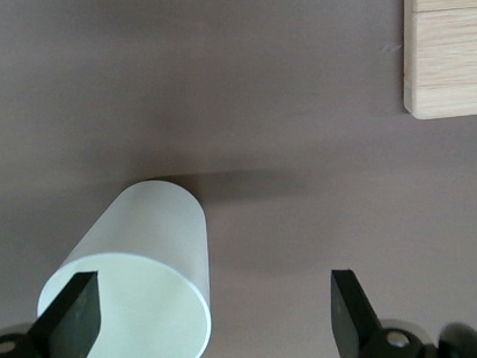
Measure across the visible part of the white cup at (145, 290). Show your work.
True span: about 7.3 cm
Edges: (82, 238), (207, 341)
Span in the image = sqrt((207 - 82)^2 + (341 - 238)^2) = 162 px
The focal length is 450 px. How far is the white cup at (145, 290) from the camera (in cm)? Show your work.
Distance from the camera = focal length * true span / span in the image = 450 * 7.3 / 162 = 20.3 cm
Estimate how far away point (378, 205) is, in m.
0.260
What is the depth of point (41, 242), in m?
0.271
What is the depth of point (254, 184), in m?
0.256
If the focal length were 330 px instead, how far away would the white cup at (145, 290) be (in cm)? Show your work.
Distance from the camera = focal length * true span / span in the image = 330 * 7.3 / 162 = 14.9 cm
